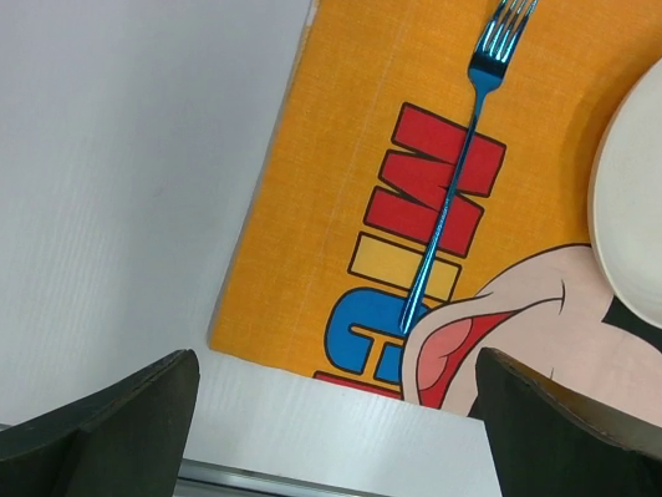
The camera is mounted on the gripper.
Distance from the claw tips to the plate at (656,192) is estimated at 30 cm.
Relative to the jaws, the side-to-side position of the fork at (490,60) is 9 cm right.
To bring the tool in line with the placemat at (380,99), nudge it right.
